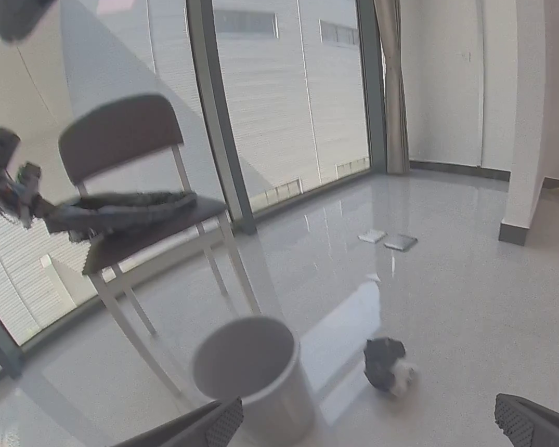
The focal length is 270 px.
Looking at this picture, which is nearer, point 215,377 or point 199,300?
point 215,377

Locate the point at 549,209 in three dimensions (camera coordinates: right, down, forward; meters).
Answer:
(1.657, -0.168, 1.136)

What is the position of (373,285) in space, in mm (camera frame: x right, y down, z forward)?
(344, 228, 945)

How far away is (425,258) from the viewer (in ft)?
3.336

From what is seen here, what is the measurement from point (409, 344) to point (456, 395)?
206 millimetres

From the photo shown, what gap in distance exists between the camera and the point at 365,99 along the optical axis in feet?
7.533

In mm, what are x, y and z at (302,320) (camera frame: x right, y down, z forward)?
(69, 323, 873)

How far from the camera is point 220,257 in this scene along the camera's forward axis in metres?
1.476

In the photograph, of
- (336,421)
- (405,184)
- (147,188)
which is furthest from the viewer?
(405,184)

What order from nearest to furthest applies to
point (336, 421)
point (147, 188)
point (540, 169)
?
point (336, 421) < point (540, 169) < point (147, 188)

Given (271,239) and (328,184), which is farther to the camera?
(328,184)

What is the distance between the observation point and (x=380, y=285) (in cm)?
92.7

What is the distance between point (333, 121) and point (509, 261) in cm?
173.6

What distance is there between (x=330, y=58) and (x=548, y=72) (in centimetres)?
163.9

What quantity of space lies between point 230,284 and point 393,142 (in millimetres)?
1879

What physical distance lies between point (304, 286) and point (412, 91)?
7.163 feet

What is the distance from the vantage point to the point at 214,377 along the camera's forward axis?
0.544m

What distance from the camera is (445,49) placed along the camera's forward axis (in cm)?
182.4

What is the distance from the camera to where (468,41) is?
5.415ft

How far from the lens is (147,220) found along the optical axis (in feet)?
2.134

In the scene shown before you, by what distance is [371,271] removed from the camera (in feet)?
3.380

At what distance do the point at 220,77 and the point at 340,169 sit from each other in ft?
4.084

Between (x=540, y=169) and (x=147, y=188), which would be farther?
(x=147, y=188)
